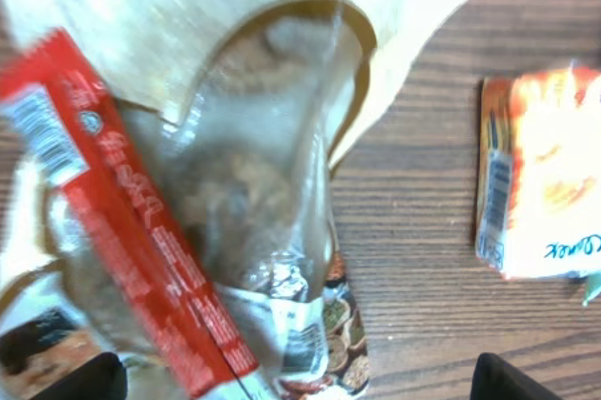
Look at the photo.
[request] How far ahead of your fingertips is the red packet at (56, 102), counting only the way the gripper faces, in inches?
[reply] 3 inches
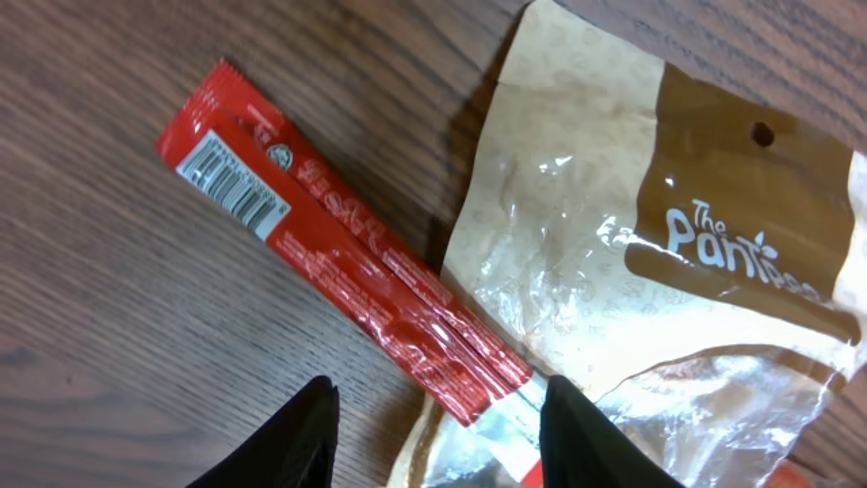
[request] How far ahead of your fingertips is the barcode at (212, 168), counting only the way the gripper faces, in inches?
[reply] 2 inches
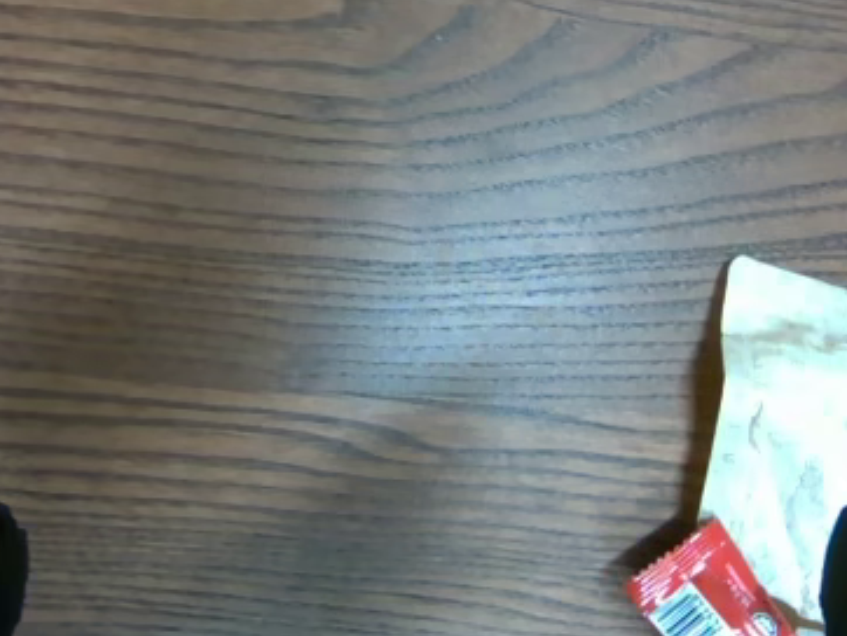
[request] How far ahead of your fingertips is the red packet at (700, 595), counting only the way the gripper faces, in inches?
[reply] 3 inches
